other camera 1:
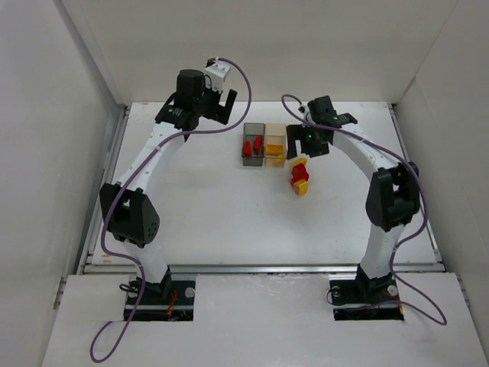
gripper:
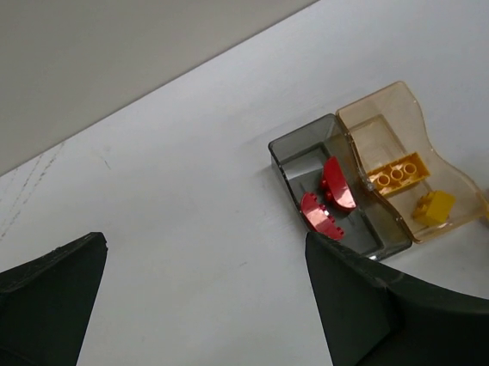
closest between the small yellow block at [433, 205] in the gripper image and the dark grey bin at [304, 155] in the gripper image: the small yellow block
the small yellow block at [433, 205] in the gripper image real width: 3.6 cm
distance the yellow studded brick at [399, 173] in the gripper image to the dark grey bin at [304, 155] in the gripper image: 10.9 cm
